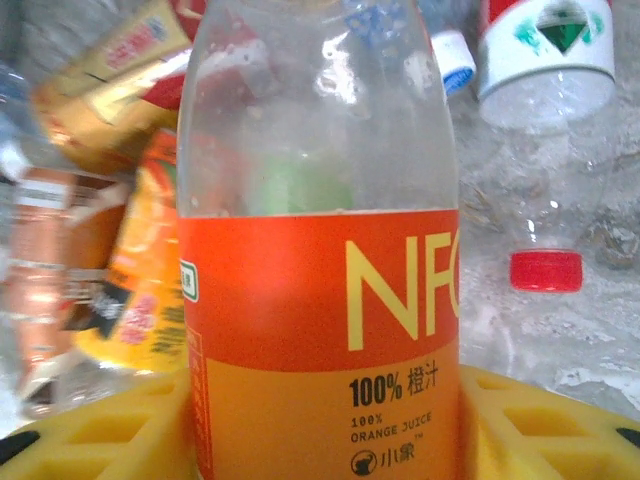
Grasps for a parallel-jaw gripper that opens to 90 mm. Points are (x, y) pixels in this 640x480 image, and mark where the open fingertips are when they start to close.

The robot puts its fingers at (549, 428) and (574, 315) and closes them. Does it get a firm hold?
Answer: No

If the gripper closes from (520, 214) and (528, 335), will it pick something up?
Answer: Yes

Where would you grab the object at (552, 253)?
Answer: [[530, 313], [531, 235]]

